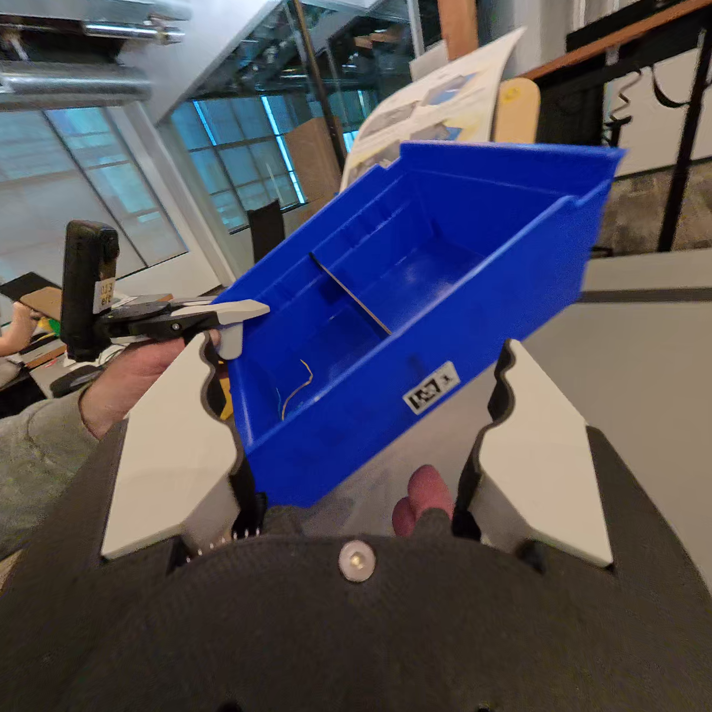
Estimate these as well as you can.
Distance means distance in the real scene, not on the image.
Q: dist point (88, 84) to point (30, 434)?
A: The actual distance between point (88, 84) and point (30, 434) is close to 5256 millimetres.
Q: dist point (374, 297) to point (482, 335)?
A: The actual distance between point (374, 297) and point (482, 335) is close to 170 millimetres.
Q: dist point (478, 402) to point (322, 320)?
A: The actual distance between point (478, 402) and point (322, 320) is close to 216 millimetres.
